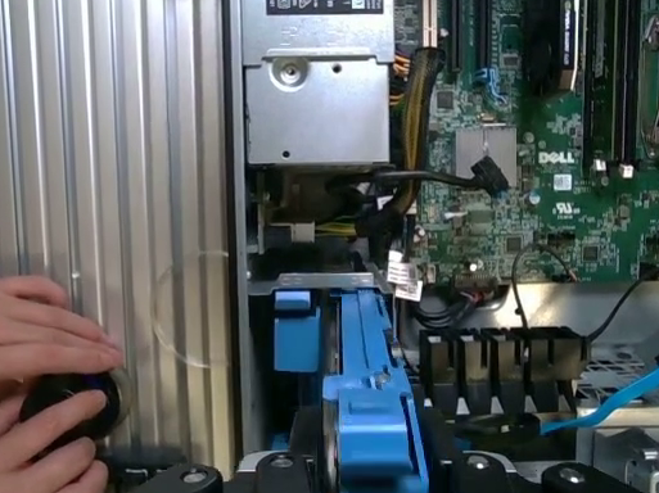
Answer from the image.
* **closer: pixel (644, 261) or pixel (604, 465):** pixel (604, 465)
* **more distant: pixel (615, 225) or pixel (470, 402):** pixel (615, 225)
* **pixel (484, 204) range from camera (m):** 0.373
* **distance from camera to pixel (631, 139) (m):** 0.359
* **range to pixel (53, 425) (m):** 0.333
